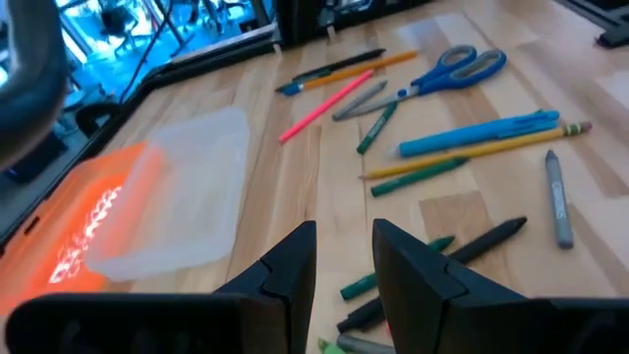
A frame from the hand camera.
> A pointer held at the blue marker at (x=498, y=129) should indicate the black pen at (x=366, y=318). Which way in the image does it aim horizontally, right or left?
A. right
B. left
B
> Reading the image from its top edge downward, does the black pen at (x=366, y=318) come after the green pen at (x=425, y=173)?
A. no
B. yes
B
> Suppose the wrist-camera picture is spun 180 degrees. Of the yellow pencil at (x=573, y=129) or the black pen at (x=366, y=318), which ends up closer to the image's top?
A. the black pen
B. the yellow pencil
A
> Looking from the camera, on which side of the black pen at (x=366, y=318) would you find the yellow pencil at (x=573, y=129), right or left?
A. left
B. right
B
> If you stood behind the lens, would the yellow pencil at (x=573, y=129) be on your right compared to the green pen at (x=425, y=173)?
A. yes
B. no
A
